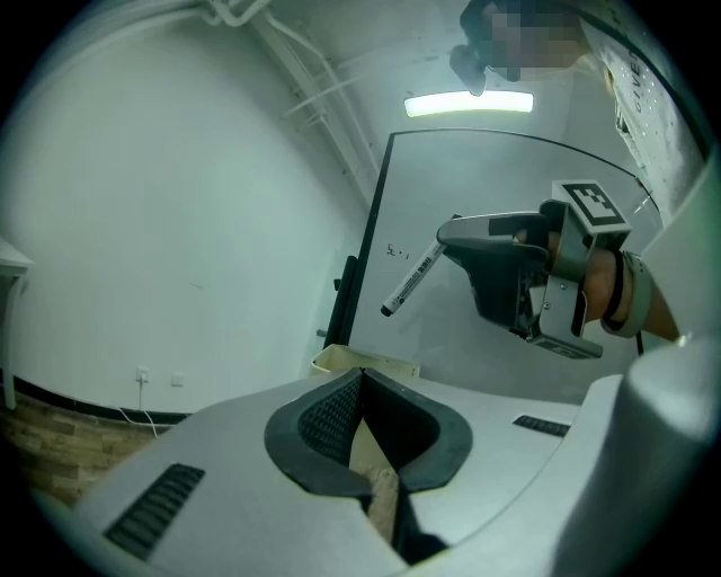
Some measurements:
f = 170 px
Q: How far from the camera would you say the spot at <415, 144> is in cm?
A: 45.1
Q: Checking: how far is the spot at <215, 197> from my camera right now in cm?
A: 97.3
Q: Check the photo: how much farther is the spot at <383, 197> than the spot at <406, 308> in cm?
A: 11.2
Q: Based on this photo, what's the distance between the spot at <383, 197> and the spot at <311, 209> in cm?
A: 176.4
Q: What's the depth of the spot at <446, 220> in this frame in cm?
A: 31.0
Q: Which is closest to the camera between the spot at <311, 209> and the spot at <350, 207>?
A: spot at <311, 209>
